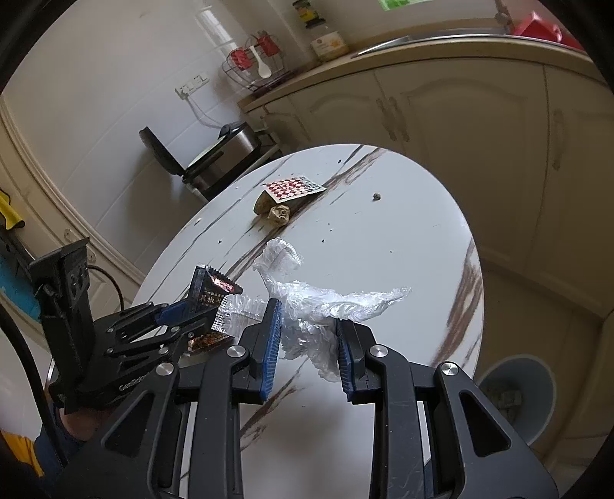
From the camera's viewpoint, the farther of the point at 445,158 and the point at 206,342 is the point at 445,158.
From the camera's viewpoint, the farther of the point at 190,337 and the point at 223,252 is the point at 223,252.
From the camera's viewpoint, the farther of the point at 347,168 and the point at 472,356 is the point at 347,168.
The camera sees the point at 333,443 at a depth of 4 inches.
